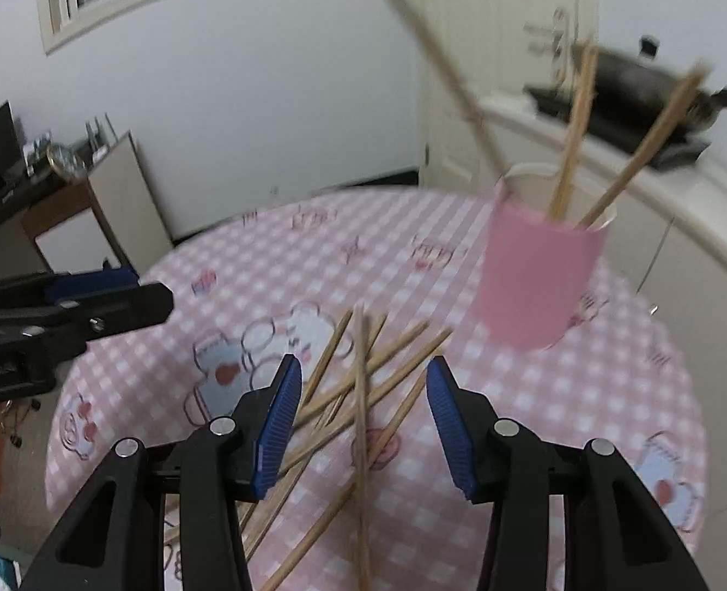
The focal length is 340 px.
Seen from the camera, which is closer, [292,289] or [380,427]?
[380,427]

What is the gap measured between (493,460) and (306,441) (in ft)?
0.496

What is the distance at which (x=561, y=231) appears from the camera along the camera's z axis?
6.09 inches

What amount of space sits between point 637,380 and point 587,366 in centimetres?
4.9

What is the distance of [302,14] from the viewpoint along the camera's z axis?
1051 millimetres

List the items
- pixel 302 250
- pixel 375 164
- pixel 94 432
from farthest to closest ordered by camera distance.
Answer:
pixel 375 164 > pixel 302 250 > pixel 94 432

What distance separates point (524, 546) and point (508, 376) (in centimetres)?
18.7

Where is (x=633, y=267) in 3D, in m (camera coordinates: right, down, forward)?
(0.356, -0.031, 0.339)

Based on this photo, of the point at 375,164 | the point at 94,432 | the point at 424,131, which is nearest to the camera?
the point at 94,432

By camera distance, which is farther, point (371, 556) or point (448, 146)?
point (448, 146)

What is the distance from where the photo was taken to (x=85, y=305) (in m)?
0.095

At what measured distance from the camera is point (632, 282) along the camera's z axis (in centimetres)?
34.6

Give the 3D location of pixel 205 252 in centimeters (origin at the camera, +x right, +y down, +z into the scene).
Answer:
(-17.7, -4.7, 34.8)

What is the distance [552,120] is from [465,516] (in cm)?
54.8

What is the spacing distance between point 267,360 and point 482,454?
0.198 m

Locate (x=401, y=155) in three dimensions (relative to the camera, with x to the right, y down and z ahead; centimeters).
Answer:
(20.5, -75.2, 170.1)

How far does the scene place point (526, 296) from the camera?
0.644 ft

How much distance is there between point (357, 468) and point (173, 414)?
13.9cm

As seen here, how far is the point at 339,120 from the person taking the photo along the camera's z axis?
4.782ft

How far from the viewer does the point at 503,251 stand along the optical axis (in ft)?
0.634

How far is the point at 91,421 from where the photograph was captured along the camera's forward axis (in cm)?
20.0

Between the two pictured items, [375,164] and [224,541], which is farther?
[375,164]

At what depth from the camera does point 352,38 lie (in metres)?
1.195
